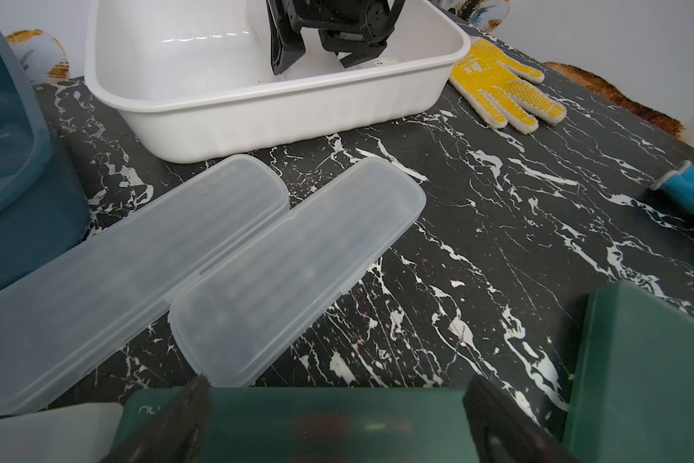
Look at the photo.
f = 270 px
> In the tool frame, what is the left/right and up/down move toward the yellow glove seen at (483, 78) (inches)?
7.7 inches to the right, 4.0 inches up
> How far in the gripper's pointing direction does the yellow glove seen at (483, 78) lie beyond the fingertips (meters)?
0.361 meters
